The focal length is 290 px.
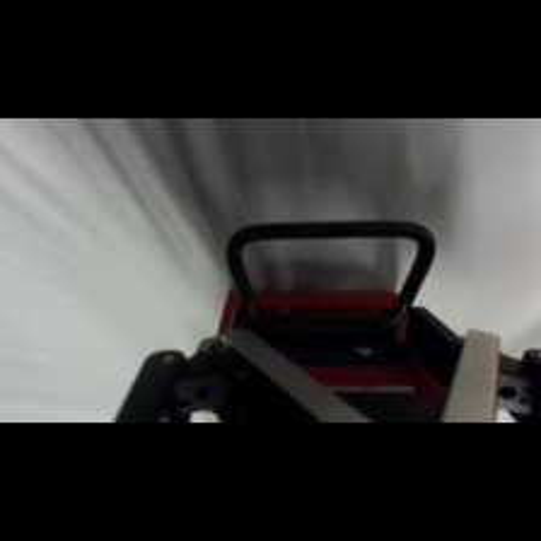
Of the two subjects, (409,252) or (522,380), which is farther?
(409,252)

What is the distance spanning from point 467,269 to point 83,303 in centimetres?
26.0

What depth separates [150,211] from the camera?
170 millimetres

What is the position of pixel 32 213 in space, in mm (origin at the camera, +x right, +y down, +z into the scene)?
(-142, -36, 173)

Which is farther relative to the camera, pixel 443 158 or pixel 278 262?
pixel 278 262

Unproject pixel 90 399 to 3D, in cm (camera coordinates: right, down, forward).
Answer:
(-16.9, 11.8, 27.2)

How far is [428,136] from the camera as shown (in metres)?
0.144

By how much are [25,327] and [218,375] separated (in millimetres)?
209

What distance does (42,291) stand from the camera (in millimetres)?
204

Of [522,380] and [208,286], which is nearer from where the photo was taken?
[522,380]

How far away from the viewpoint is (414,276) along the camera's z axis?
136 mm

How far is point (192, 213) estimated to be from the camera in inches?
6.68

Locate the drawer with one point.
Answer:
[320, 317]

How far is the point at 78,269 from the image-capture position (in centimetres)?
19.3

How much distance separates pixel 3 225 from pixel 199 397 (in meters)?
0.173

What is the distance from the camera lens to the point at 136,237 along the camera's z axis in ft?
0.589

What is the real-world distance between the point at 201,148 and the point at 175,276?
8.4cm

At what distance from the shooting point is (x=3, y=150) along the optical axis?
15.4cm
